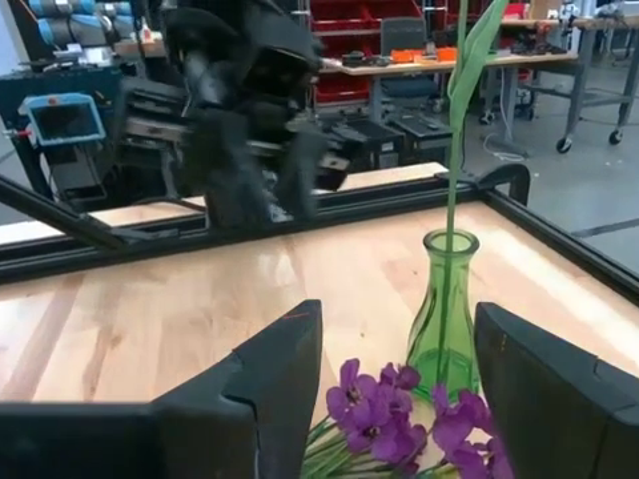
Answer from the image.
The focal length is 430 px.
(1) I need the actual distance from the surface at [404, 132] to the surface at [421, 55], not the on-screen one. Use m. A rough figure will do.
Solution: 1.0 m.
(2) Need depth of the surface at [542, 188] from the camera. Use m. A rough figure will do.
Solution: 2.7 m.
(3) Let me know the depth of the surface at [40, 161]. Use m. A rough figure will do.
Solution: 2.4 m.
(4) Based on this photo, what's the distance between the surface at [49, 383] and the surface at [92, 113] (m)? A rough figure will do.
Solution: 2.2 m.
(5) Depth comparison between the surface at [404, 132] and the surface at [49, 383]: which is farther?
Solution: The surface at [404, 132].
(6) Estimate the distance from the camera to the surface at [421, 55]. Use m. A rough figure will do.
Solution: 2.9 m.
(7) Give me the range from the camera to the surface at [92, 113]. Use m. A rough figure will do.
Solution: 2.2 m.
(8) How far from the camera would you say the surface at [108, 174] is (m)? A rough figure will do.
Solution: 2.6 m.
